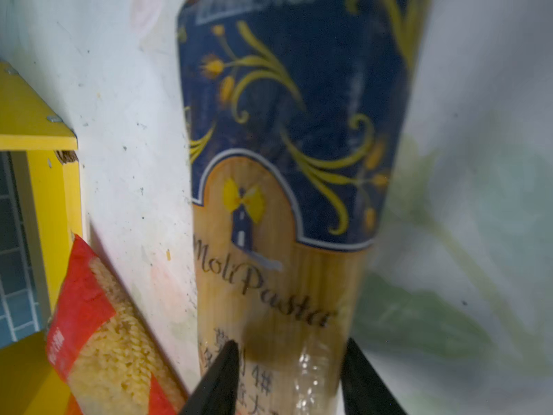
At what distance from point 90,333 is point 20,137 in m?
0.162

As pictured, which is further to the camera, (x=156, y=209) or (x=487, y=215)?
(x=156, y=209)

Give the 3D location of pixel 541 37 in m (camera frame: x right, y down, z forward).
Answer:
(0.061, -0.037, 0.053)

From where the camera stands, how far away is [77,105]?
0.693 ft

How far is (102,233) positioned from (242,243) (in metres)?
0.231

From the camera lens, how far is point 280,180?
0.227 feet

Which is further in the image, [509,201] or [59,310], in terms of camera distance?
[59,310]

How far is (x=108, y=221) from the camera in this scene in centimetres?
22.6

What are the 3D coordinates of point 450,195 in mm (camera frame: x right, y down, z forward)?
(52, -3, 68)

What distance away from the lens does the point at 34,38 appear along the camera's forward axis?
236 mm

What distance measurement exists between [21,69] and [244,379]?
39.1 cm

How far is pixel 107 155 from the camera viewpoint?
0.651 feet

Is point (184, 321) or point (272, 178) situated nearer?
point (272, 178)

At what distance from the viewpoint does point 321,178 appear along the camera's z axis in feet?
0.216

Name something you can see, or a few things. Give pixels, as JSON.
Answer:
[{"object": "dark-blue spaghetti pack", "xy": [289, 144]}]

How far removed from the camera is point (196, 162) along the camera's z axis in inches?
3.42

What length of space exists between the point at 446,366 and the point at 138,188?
0.660 ft

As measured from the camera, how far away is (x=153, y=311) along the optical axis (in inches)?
8.11
